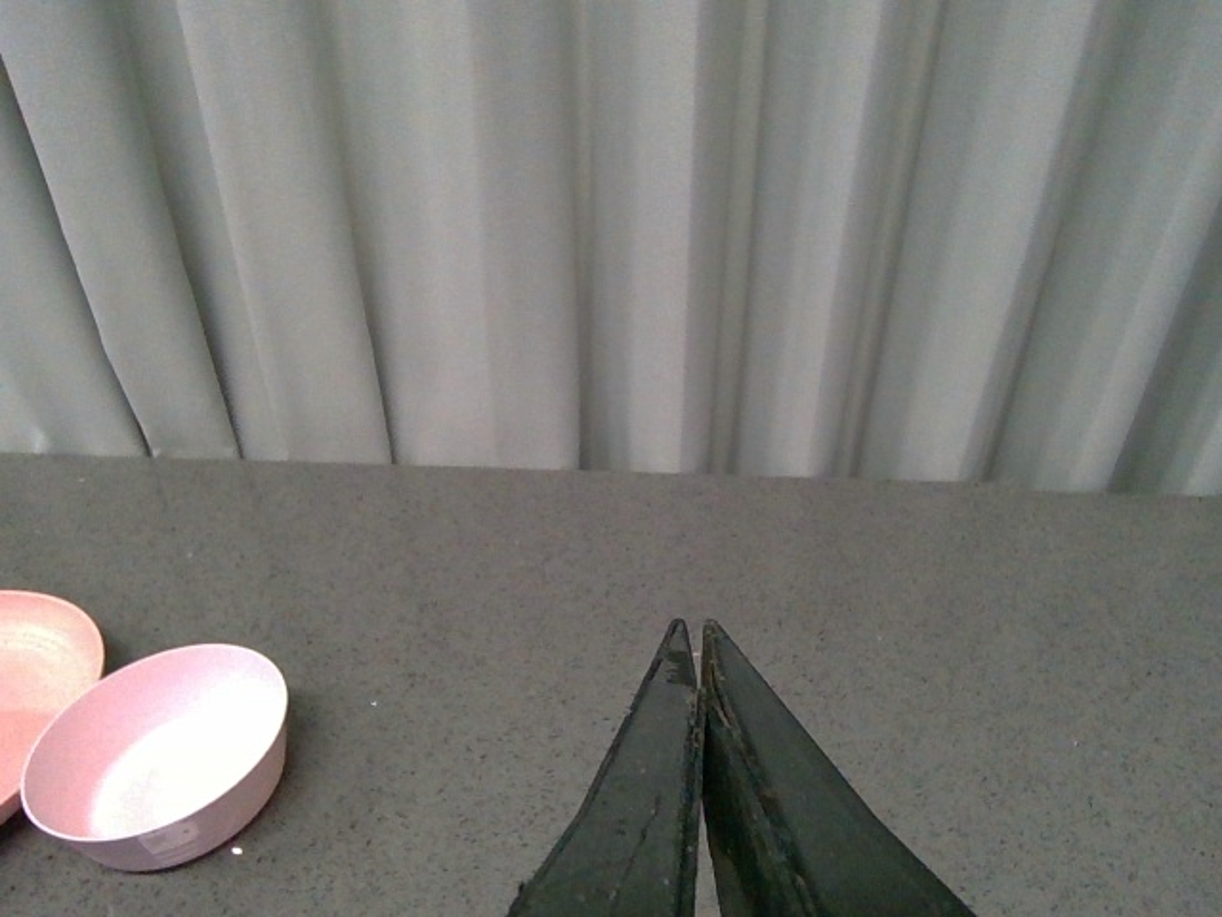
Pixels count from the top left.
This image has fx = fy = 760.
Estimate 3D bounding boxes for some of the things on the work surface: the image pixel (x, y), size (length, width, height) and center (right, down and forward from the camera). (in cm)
pink bowl: [165, 759]; [12.0, 11.7, 5.1]; [-23.0, 16.0, 39.5] cm

